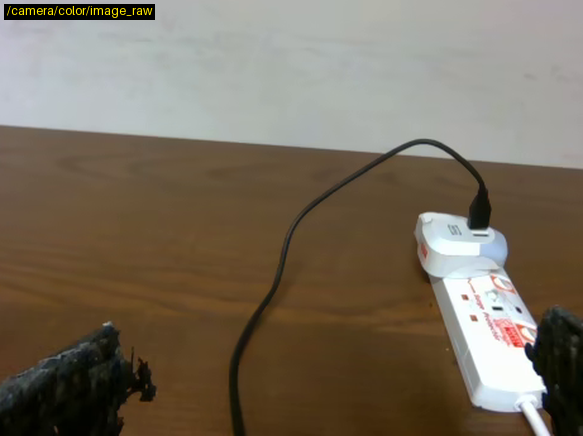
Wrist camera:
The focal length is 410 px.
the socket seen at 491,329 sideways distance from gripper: 5.0 in right
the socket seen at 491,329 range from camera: 11.7 in
